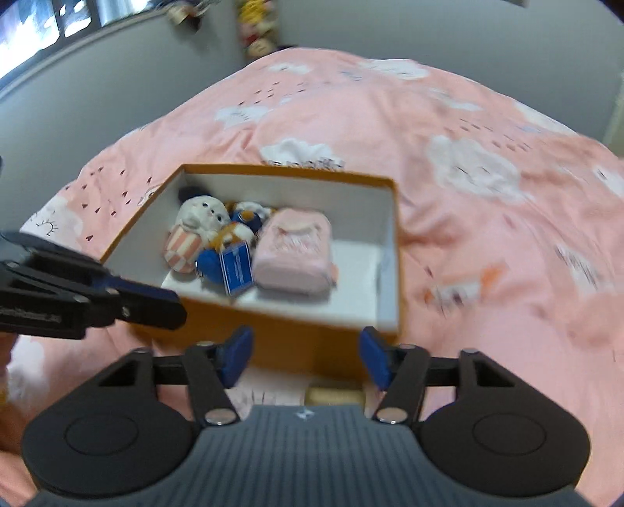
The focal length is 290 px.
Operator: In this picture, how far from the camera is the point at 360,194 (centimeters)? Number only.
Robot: 35.7
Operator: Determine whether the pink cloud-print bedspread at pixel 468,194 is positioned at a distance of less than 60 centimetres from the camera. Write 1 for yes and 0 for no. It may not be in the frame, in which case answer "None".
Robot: 1
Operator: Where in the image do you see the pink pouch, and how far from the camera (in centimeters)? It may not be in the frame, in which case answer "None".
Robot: 296,249, 33.6 centimetres
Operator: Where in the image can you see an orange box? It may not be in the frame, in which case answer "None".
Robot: 281,327
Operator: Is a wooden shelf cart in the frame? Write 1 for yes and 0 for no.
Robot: 0
